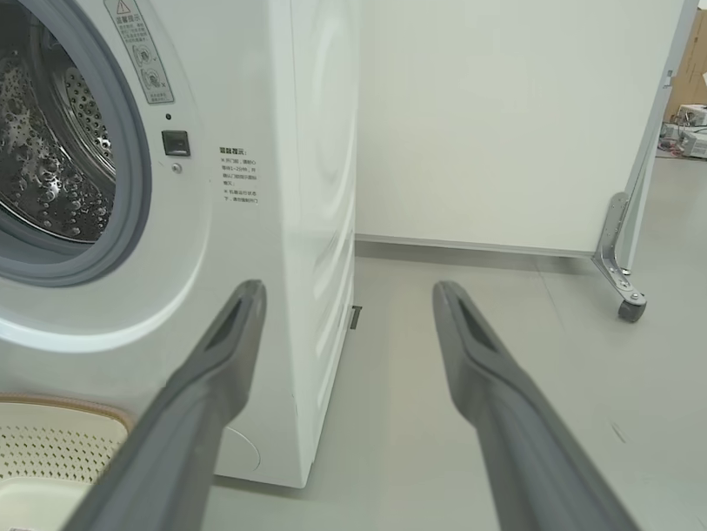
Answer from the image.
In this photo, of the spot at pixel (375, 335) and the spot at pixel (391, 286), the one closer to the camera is the spot at pixel (375, 335).
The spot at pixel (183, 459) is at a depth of 63 mm.
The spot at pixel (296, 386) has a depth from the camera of 454 mm.
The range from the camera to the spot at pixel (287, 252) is 371 mm.
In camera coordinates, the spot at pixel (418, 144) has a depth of 989 mm.
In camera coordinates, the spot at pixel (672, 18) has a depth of 814 mm.
